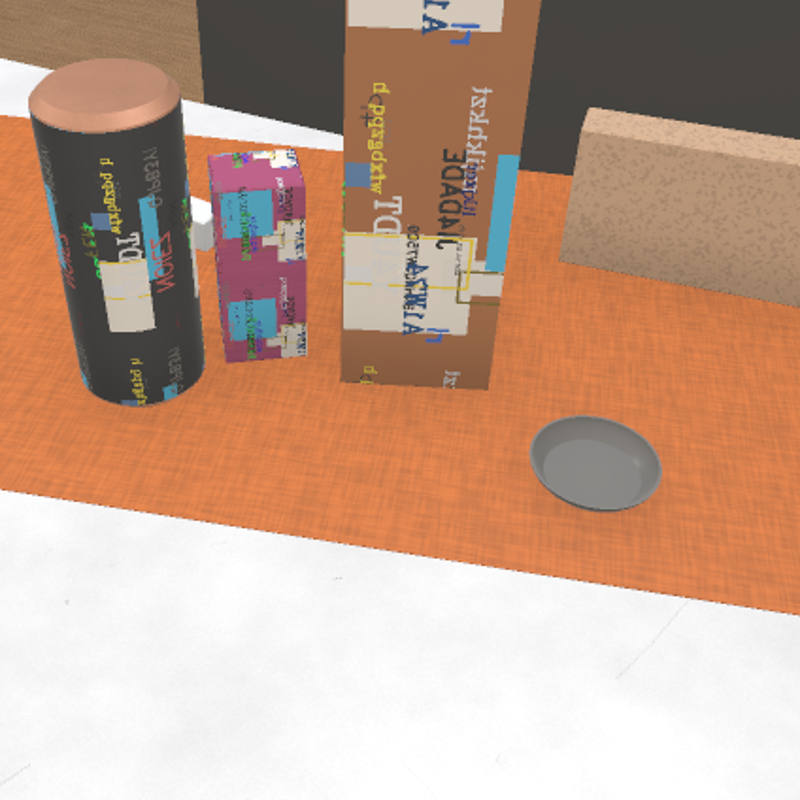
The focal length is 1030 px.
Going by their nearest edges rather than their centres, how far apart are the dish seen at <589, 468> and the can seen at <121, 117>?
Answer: 14.2 cm.
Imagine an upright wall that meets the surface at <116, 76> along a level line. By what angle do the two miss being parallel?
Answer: 90°.
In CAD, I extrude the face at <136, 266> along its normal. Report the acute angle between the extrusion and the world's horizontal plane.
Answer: 0°.
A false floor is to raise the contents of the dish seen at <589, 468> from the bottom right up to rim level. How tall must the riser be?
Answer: 0.7 cm.
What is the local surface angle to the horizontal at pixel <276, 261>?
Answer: 90°.
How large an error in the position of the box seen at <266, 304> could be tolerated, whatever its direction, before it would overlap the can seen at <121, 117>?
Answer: 0.9 cm.
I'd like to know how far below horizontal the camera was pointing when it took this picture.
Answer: 42°.
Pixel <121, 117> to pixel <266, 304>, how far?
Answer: 11.5 cm.
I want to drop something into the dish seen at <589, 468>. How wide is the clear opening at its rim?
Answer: 4.8 cm.
